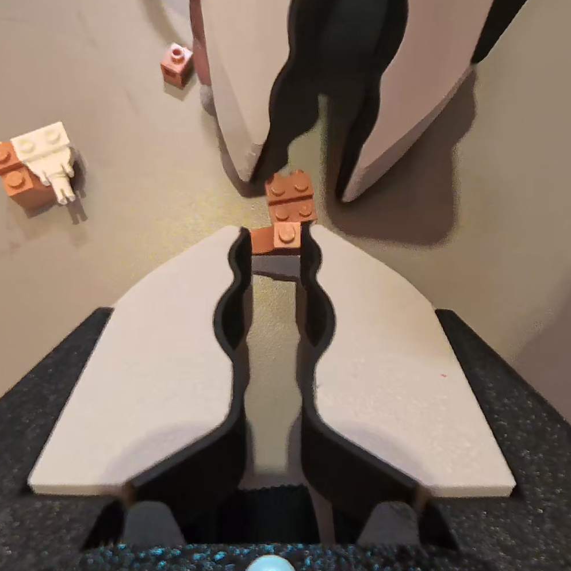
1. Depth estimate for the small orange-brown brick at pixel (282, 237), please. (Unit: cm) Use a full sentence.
The small orange-brown brick at pixel (282, 237) lies at roughly 13.5 cm from the camera.
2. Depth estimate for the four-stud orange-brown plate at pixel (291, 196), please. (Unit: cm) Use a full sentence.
The four-stud orange-brown plate at pixel (291, 196) lies at roughly 14.8 cm from the camera.
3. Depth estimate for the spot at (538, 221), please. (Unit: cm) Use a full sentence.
The spot at (538, 221) lies at roughly 17.2 cm from the camera.
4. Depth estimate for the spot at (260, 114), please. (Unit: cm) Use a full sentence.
The spot at (260, 114) lies at roughly 13.4 cm from the camera.
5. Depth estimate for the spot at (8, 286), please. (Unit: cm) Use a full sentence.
The spot at (8, 286) lies at roughly 14.8 cm from the camera.
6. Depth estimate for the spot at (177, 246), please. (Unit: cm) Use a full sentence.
The spot at (177, 246) lies at roughly 15.6 cm from the camera.
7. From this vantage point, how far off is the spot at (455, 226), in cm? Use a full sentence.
In camera coordinates, the spot at (455, 226) has a depth of 16.8 cm.
